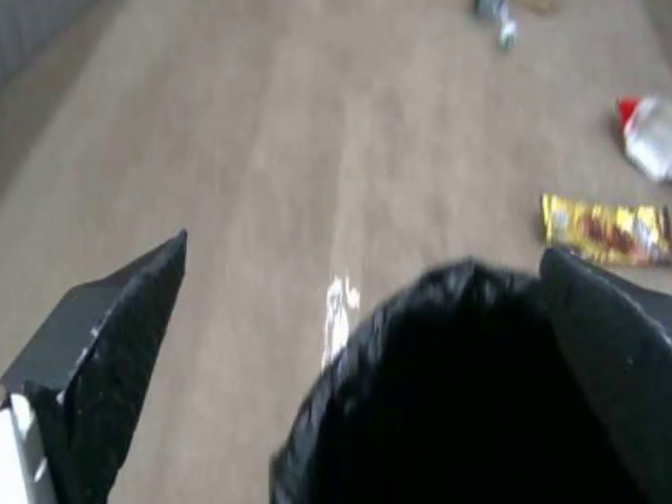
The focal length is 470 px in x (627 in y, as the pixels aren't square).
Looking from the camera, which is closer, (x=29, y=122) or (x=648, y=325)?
(x=648, y=325)

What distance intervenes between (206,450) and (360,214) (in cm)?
32.2

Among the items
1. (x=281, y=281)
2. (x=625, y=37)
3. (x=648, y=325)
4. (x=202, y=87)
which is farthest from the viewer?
(x=625, y=37)

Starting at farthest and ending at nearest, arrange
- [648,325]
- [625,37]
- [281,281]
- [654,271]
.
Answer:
[625,37] > [654,271] > [281,281] > [648,325]

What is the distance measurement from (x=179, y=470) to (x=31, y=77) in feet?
1.90

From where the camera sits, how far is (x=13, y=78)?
0.73 m

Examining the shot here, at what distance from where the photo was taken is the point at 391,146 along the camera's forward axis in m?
0.75

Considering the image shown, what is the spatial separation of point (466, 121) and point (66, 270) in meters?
0.64

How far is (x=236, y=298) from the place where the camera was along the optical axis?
0.58 m

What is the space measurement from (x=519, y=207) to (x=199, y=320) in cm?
48.6

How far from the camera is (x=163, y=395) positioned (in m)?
0.50

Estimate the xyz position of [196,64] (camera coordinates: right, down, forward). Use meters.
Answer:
(-0.243, -0.247, 0.807)

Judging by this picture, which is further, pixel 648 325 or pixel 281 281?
pixel 281 281

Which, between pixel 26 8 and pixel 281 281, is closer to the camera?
pixel 281 281

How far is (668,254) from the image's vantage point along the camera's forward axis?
68.6 centimetres

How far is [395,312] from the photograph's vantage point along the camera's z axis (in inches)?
10.22

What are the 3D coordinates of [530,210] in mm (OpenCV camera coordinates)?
(296, -48, 710)

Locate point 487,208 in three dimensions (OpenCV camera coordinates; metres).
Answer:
(0.229, -0.049, 0.703)

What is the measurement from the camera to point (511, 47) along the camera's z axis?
0.94 metres

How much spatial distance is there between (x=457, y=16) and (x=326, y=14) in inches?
11.00

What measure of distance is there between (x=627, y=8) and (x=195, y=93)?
3.225 ft

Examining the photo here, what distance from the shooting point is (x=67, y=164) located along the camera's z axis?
65.5 centimetres

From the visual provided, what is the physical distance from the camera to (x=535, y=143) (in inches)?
31.23
